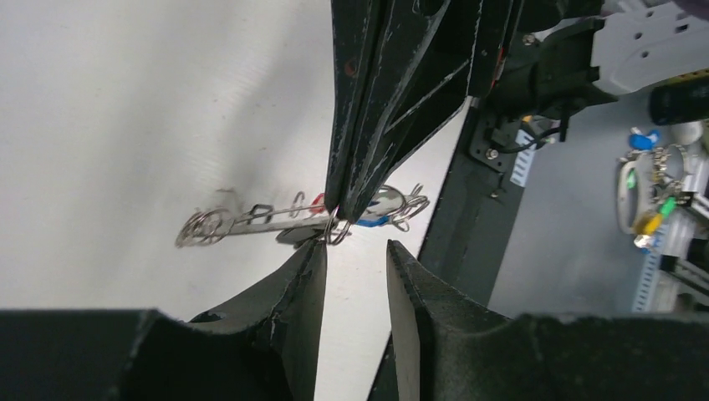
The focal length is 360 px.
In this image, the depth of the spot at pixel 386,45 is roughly 116 mm.
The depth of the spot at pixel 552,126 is 516 mm.
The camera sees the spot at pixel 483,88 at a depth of 160 mm.
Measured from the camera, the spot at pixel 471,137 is 460 mm away.
